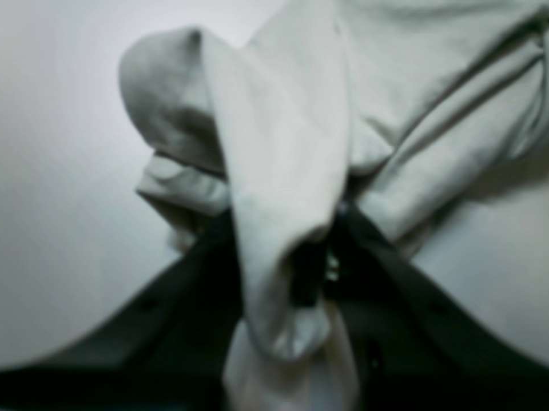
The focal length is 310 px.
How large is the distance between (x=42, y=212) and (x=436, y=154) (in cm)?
17.8

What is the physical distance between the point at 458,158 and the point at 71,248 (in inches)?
6.96

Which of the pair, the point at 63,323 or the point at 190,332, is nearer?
the point at 190,332

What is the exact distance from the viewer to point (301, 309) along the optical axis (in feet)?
0.350

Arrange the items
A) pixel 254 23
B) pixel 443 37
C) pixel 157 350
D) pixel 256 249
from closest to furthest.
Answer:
pixel 157 350
pixel 256 249
pixel 443 37
pixel 254 23

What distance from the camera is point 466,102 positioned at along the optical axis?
120 millimetres

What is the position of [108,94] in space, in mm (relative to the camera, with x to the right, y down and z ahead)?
(-82, -56, 161)

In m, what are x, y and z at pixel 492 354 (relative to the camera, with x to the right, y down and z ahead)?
(0.037, 0.025, 0.049)

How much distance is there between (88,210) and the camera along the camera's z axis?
15.4 centimetres

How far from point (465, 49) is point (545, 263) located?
0.133 meters

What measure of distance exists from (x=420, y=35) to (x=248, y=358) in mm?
159

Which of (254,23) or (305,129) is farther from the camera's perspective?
(254,23)

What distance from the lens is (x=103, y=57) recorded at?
6.40 inches

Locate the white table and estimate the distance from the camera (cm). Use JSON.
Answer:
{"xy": [7, 200], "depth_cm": 15.1}

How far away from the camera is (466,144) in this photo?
0.122 meters

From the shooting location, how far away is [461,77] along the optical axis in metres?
0.118

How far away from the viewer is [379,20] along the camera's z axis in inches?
4.80

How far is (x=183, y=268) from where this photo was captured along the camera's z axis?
0.255ft
